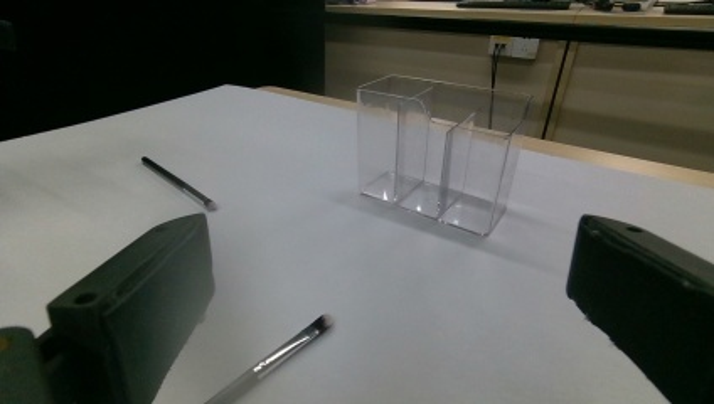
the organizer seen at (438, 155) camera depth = 28.1 centimetres
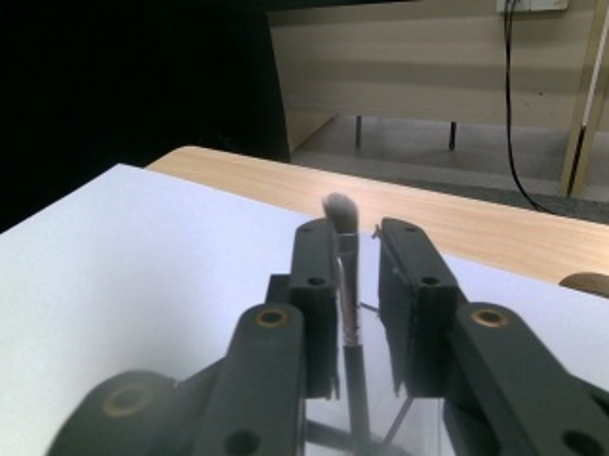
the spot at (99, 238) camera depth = 41.5 centimetres
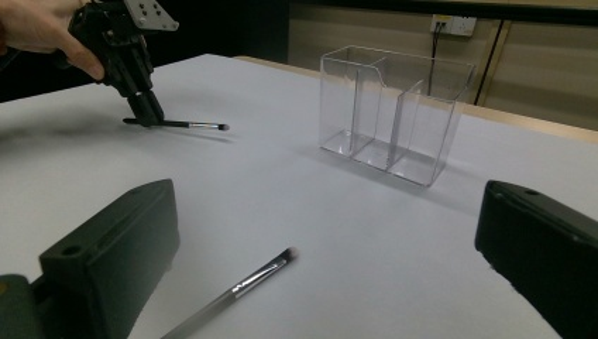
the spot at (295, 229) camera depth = 24.2 centimetres
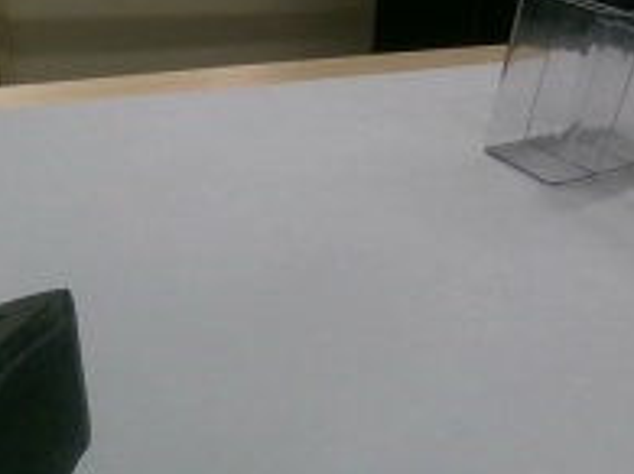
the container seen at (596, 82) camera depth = 38.0 centimetres
